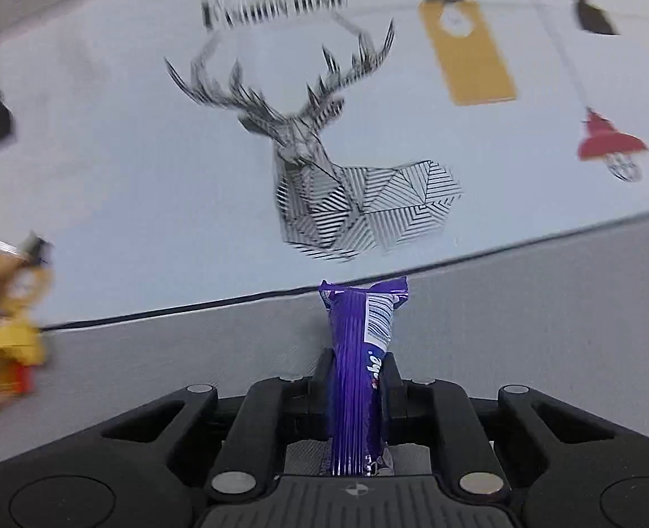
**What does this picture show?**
A black gripper is around a purple wrapped bar, in front of a white printed sheet with a geometric deer drawing on a grey surface.

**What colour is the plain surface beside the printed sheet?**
Grey

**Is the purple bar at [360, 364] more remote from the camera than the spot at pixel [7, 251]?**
nope

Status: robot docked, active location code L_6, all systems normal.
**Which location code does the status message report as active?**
The active location code is L_6.

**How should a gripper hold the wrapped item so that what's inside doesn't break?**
Gently, with light pressure

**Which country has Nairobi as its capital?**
Kenya

